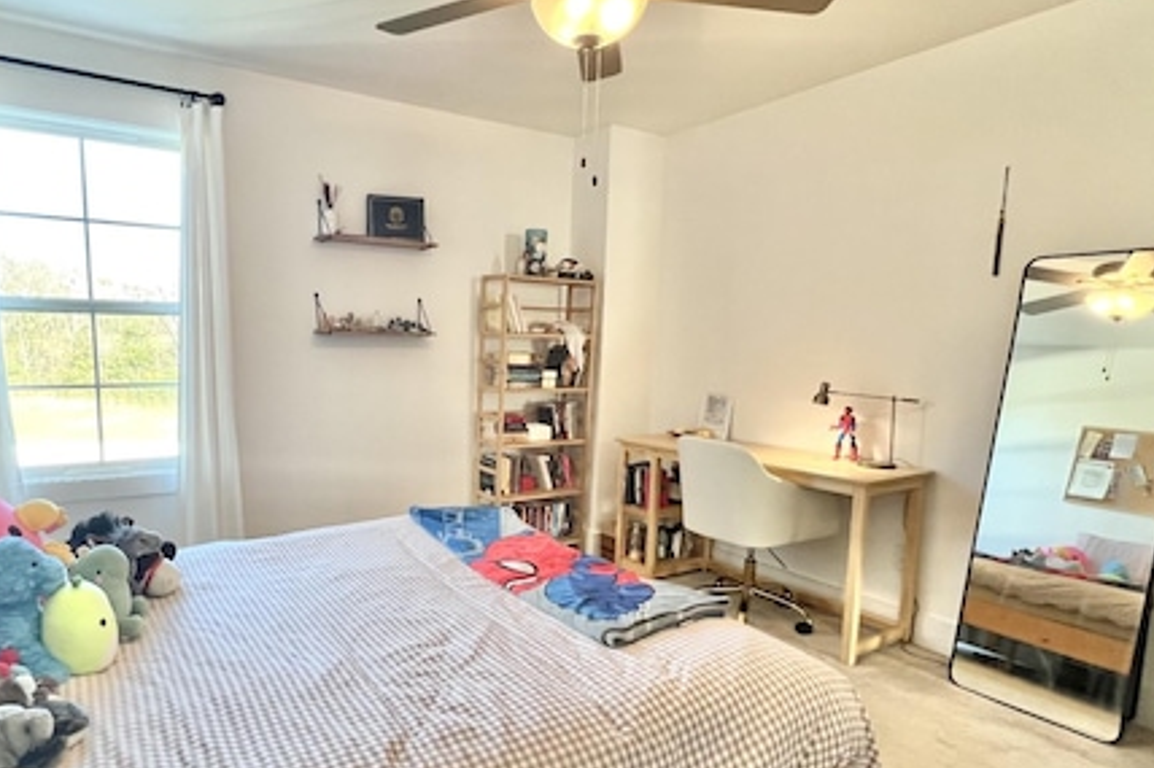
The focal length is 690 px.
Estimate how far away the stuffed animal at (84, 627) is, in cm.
134.2
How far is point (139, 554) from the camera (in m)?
1.768
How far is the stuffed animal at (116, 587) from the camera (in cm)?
154.4
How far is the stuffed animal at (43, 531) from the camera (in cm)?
171.1
